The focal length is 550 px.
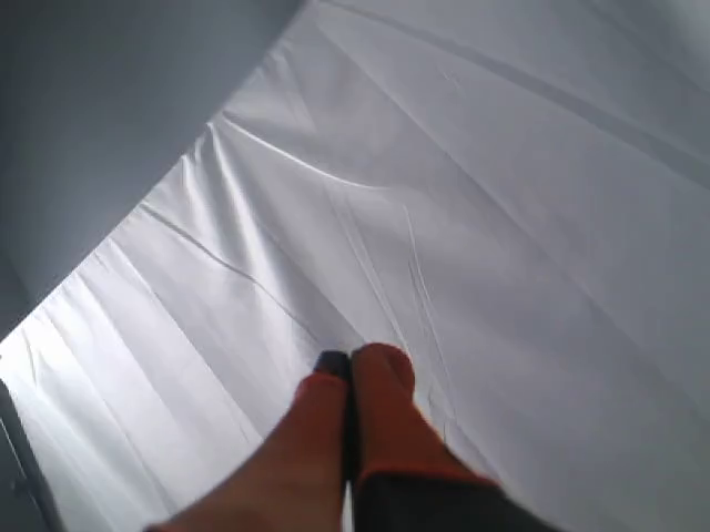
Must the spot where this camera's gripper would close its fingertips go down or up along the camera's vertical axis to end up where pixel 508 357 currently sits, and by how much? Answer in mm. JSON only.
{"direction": "down", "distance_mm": 54}

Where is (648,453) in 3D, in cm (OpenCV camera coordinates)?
(19.9, 14.3, 37.3)

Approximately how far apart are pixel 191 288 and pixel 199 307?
20 mm

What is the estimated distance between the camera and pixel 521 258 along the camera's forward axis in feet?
1.341

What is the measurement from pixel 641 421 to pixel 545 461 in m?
0.073

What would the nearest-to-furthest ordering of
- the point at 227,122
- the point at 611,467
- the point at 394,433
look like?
the point at 394,433 → the point at 611,467 → the point at 227,122

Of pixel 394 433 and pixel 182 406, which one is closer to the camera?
pixel 394 433

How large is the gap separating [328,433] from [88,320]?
552mm

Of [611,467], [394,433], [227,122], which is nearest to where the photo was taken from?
[394,433]

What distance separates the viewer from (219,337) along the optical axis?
0.499 metres

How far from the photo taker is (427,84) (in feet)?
1.430

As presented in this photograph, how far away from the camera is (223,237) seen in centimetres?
50.1

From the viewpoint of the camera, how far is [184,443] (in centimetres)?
51.0

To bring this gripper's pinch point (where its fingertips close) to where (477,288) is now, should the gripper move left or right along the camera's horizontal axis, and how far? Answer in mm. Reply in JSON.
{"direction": "right", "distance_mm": 96}

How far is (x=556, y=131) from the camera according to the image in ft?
1.302

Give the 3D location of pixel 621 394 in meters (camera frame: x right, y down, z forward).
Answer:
(0.185, 0.104, 0.381)

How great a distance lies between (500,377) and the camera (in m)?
0.416

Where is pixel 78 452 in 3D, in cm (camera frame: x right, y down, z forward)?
(-28.3, 21.6, 56.8)

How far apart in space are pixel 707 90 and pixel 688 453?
0.780 ft

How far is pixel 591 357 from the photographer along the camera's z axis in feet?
1.279

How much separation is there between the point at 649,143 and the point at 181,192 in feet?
1.286

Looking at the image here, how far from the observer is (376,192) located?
45.2cm

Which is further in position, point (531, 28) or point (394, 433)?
point (531, 28)

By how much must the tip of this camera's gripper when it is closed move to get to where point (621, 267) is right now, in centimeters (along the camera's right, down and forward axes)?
(18.6, -1.5, 26.1)

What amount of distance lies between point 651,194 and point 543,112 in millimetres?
93

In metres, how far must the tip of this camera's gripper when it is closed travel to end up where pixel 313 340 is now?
0.351
